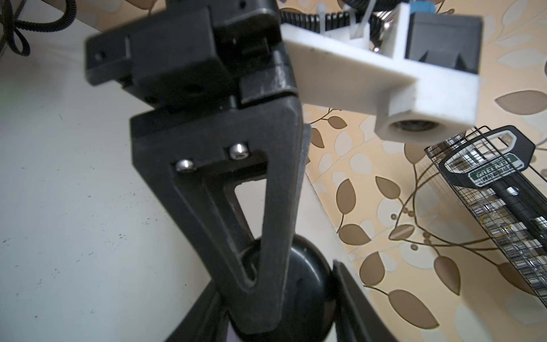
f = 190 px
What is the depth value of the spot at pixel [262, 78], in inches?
2.5 in.
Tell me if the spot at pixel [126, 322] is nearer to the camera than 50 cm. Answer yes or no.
Yes.
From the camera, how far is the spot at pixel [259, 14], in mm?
54 mm.
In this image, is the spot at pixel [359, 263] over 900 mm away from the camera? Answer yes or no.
No.
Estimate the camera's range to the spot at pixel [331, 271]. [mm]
82 mm.
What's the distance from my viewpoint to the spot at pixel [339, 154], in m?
0.714 m.
